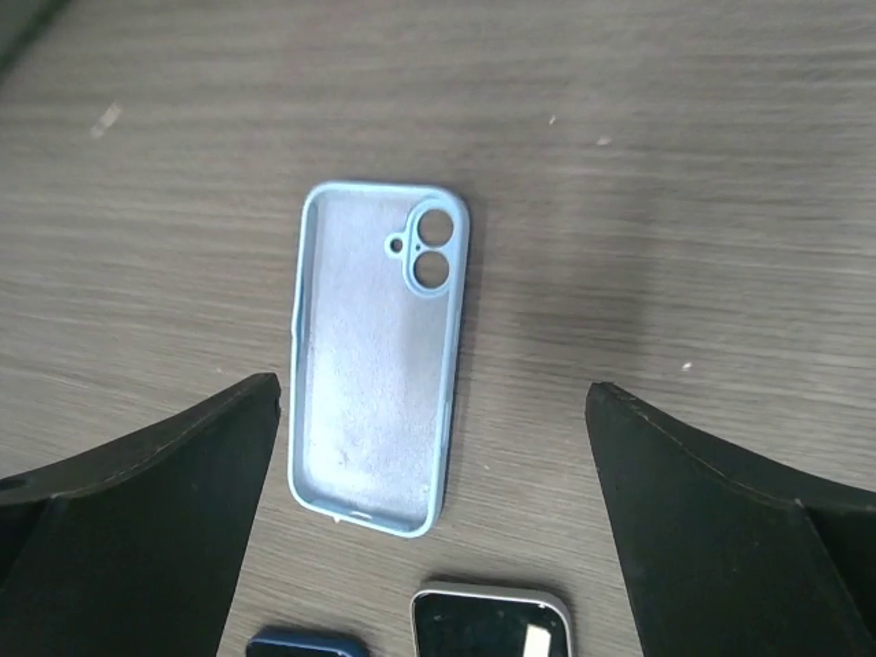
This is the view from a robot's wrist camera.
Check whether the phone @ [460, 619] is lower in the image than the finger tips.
Yes

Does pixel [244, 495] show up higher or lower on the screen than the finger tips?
Lower

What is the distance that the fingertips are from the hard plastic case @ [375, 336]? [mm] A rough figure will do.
97 mm

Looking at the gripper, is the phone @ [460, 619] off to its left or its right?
Right

